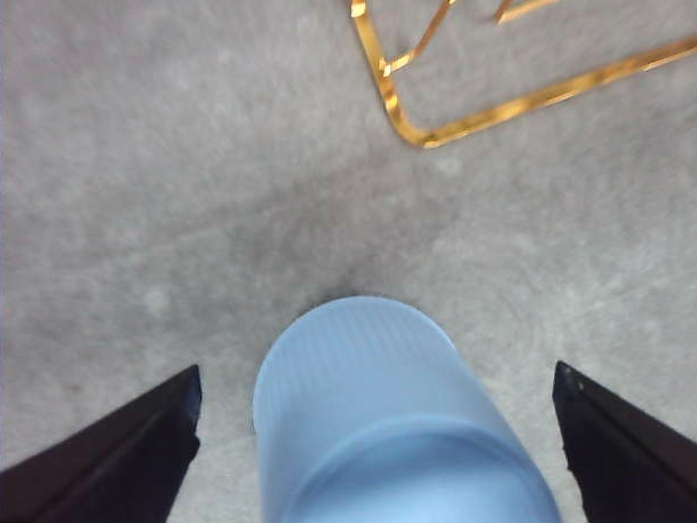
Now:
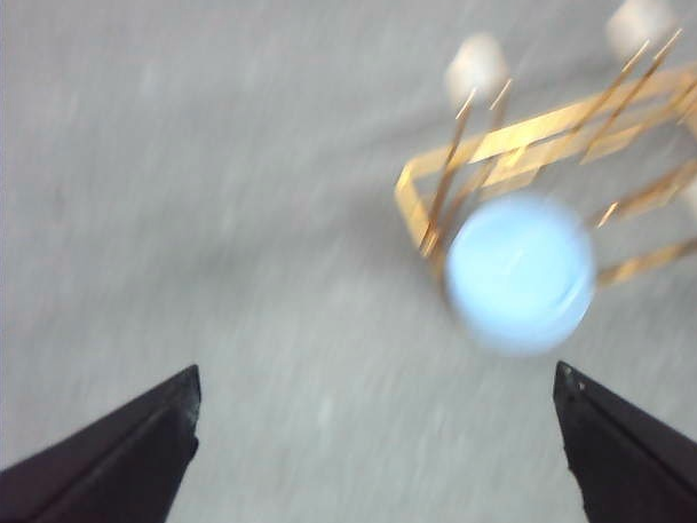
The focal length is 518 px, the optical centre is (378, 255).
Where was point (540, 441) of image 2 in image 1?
[521, 354]
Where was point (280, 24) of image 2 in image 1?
out of view
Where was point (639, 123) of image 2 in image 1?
out of view
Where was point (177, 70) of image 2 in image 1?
out of view
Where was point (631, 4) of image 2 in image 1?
out of view
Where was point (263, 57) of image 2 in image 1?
out of view
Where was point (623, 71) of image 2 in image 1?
out of view
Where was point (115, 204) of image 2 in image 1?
out of view
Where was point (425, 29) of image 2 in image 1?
out of view
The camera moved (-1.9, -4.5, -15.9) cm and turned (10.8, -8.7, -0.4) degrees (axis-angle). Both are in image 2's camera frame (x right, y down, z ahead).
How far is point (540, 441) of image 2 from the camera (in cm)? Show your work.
Same point in image 1: (521, 354)
Lens distortion: small
Corrected for the turn = (521, 354) rotated by (-10.8, 8.7, 0.4) degrees = (621, 471)
Disparity in x = 621 - 540 = 81 px
Pixels from centre = 621 - 378 = 243 px
Depth = (focal length × move right - pixels from centre × move ahead) / disparity = (518 × (-1.9) - 243 × (-15.9)) / 81 = (-984.2 - (-3863.7)) / 81 = 2879.5 / 81 = 35.5 cm
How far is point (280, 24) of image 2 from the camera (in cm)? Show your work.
Same point in image 1: out of view, so can't triangulate
Depth by eye ≈ 41.7 cm
